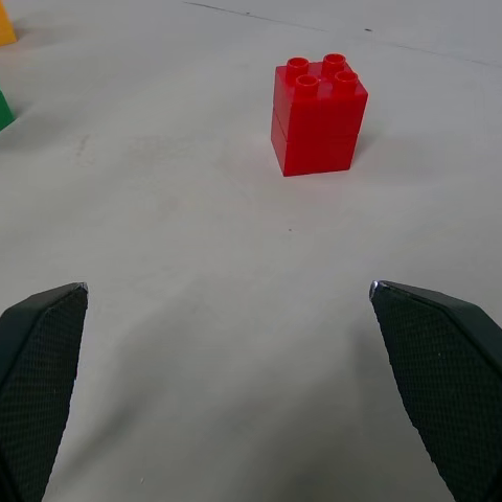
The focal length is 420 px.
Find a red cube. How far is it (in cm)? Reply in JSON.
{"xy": [317, 114], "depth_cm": 15.8}
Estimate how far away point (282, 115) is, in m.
0.167
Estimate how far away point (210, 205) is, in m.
0.165
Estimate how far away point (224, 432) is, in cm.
10.9
